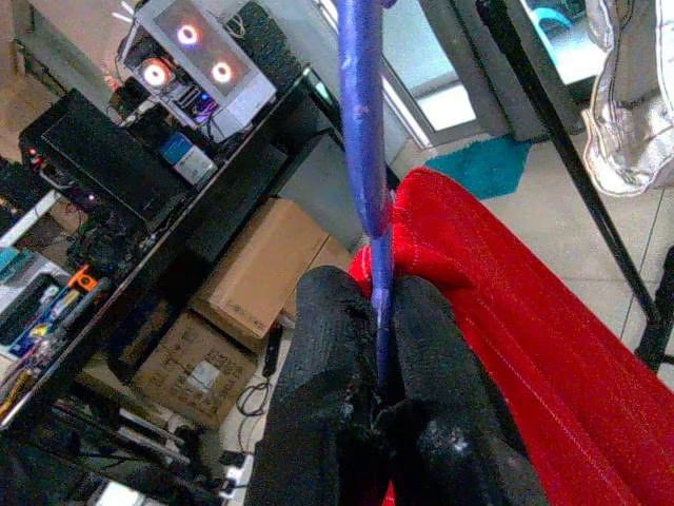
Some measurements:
Ranking the surface at column 95, row 304 and the surface at column 300, row 320 by distance from the camera, which comes out farther?
a: the surface at column 300, row 320
b: the surface at column 95, row 304
Answer:
b
Give me the depth of the surface at column 458, row 22.
a: 44.1 inches
b: 27.2 inches
Answer:
a
Depth of the surface at column 257, row 121 from the viewer?
a: 100.8 inches
b: 51.6 inches
Answer:
b
Measure the surface at column 653, row 238 to the surface at column 431, row 343, straight line.
a: 41.4 inches
b: 18.9 inches
Answer:
a
